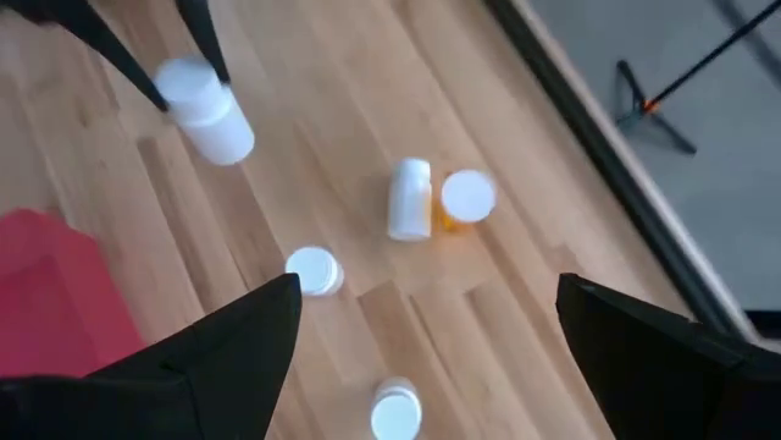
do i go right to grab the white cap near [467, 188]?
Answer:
Yes.
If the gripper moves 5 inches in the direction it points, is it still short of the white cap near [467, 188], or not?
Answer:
Yes.
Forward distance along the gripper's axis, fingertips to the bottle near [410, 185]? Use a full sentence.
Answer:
Ignoring sideways offset, the bottle near [410, 185] is ahead of the fingertips along the gripper's axis by 9.9 inches.
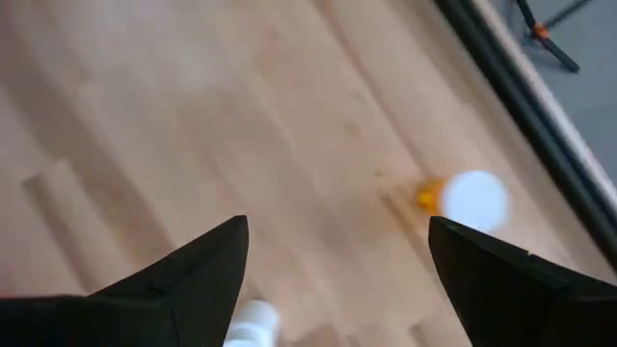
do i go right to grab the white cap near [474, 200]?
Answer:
Yes.
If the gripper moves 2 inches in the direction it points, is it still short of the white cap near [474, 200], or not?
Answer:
Yes.
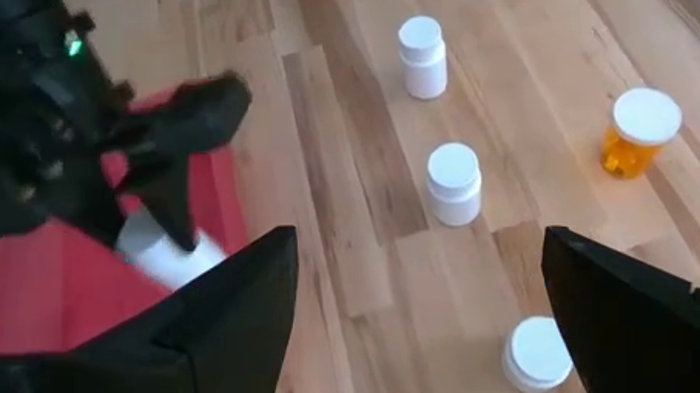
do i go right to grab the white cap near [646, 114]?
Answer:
Yes.
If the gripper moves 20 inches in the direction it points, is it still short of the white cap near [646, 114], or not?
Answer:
No.
